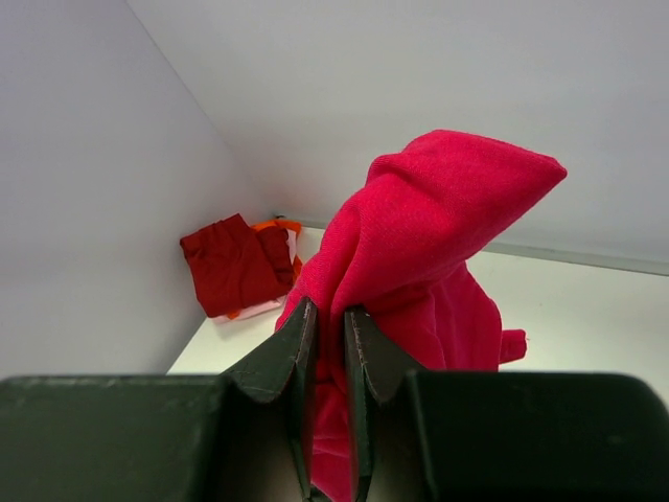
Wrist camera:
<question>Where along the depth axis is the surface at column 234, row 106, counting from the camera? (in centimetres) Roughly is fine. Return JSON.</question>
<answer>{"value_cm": 84}</answer>
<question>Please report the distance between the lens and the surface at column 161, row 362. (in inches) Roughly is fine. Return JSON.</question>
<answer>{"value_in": 36}</answer>
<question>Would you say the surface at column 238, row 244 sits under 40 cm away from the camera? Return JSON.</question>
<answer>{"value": false}</answer>
